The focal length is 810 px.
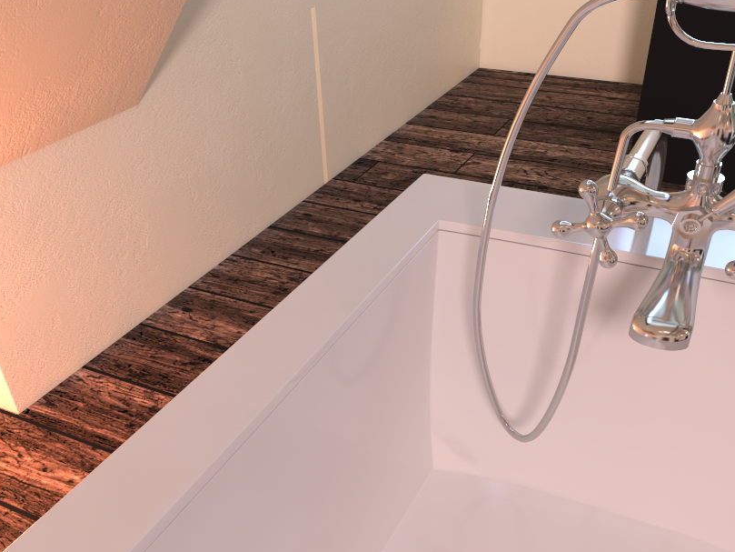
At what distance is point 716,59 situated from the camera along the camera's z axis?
2.53m

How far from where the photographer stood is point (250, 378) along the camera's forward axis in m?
0.82

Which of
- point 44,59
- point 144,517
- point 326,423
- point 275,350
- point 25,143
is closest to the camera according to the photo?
point 144,517

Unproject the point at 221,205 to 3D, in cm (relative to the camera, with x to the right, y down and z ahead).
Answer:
(-43, -20, 234)

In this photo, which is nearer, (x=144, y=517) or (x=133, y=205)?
(x=144, y=517)

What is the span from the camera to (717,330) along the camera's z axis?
1009 millimetres

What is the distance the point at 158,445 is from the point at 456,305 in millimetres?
538

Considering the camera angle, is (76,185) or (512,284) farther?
(76,185)

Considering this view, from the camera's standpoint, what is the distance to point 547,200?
3.81 feet

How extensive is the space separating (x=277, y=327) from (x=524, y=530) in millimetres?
492

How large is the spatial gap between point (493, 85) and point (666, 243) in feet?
9.59

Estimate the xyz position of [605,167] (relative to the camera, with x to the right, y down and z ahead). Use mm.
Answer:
(864, -392, 2932)

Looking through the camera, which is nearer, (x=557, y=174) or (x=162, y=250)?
(x=162, y=250)

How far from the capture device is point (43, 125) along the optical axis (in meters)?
1.63

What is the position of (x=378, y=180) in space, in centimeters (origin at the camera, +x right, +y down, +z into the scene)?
(4, -34, 290)

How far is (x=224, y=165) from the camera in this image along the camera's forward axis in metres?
2.31

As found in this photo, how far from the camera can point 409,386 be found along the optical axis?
3.77 ft

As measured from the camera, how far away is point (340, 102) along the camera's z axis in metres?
2.85

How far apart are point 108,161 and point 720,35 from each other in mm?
1854

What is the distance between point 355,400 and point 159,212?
4.16ft

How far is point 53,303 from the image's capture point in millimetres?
1837

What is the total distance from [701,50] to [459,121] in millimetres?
1095

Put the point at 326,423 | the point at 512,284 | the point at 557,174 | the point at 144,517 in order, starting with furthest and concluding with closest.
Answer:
the point at 557,174, the point at 512,284, the point at 326,423, the point at 144,517
